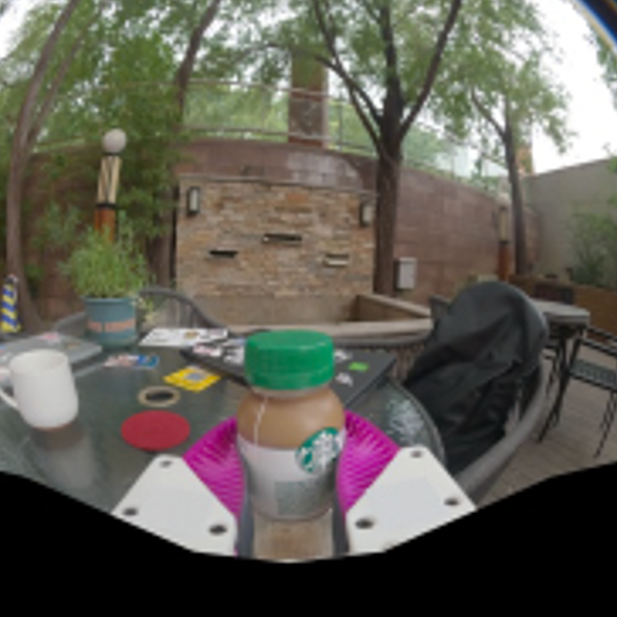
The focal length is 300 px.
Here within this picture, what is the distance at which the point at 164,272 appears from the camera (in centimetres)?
286.3

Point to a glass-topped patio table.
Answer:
[62,459]

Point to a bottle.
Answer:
(293, 442)

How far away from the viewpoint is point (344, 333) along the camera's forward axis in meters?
1.938

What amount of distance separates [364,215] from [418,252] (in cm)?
128.4

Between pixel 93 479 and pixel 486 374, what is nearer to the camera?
pixel 93 479

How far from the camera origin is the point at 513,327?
477 mm

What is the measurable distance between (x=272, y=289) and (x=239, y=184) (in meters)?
1.320

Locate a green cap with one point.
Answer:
(293, 361)

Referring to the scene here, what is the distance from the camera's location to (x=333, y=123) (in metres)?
3.610

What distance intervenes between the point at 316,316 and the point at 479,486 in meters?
3.558

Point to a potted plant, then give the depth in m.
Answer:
(113, 276), 0.528 m

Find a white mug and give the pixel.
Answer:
(42, 388)

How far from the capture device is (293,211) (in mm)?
3472

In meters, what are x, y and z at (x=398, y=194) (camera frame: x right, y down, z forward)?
(1.390, -1.702, 4.140)

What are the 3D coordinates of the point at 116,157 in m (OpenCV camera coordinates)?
(-1.675, -1.321, 1.955)

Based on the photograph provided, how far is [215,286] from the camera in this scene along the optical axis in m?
3.289

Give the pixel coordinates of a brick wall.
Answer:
(283,228)

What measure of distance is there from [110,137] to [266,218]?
201.5cm

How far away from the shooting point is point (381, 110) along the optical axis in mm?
3453

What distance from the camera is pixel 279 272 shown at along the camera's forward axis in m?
3.546

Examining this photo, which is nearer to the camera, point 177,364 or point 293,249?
point 177,364

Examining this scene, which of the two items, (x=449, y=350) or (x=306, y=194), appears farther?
(x=306, y=194)
